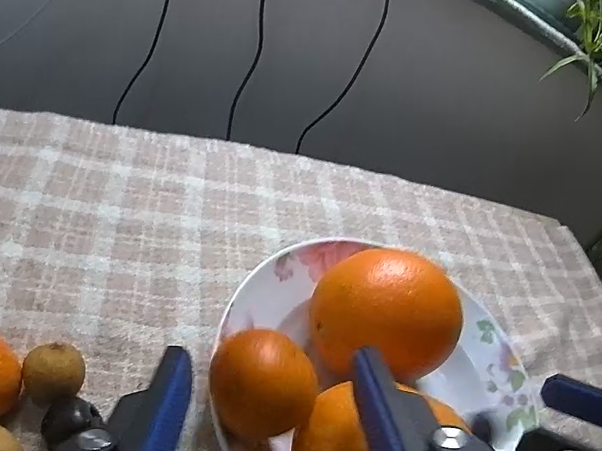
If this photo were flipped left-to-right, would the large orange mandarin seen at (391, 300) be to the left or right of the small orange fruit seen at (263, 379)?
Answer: Left
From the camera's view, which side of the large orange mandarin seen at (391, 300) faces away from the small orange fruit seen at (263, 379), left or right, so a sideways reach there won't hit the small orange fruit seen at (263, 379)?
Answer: Right
